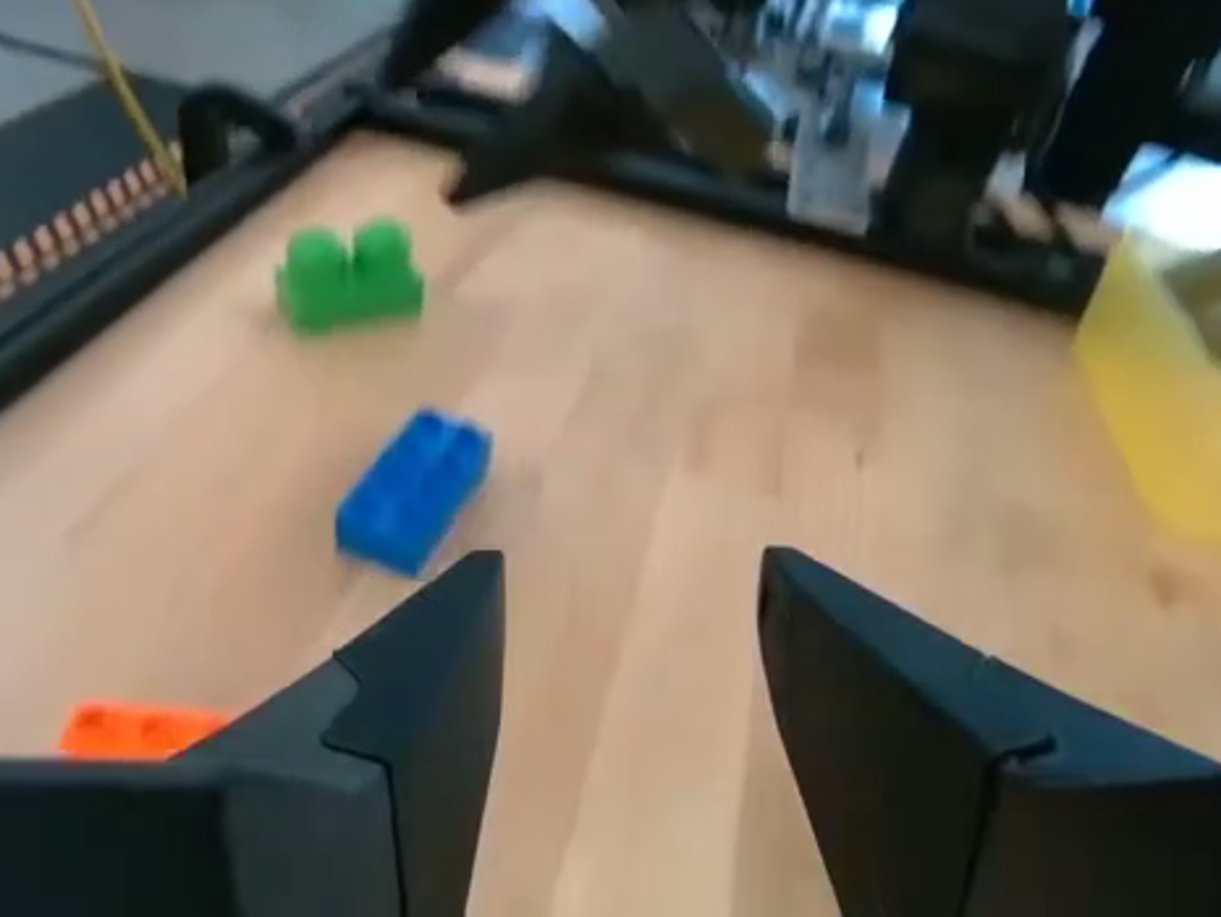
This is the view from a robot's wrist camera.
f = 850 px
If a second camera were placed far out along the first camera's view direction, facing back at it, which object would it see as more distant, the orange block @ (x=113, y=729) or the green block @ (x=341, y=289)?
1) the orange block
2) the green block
1
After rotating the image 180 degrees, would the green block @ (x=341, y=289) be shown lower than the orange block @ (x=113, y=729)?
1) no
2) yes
2
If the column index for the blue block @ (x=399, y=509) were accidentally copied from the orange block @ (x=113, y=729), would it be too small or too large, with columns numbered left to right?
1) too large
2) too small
2
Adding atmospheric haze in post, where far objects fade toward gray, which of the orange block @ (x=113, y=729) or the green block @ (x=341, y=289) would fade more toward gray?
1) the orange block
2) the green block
2
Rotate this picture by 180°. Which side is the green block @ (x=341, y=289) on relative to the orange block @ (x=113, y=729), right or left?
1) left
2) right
1
